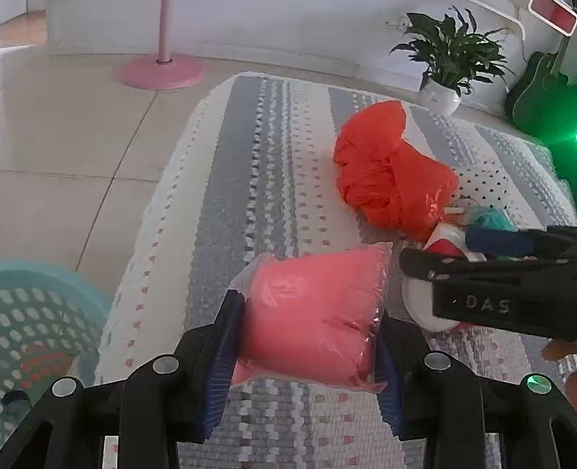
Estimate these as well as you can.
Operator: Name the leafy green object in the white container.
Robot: a potted plant
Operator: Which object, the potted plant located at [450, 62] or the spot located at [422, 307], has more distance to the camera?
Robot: The potted plant.
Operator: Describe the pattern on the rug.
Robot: grey and white stripes
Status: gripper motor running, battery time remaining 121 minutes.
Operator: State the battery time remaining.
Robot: 121 minutes
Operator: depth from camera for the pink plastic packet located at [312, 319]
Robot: 9.9 cm.
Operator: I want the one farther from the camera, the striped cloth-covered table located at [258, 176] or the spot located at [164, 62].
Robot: The spot located at [164, 62].
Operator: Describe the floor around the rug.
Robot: The floor is covered in light-coloured tiles.
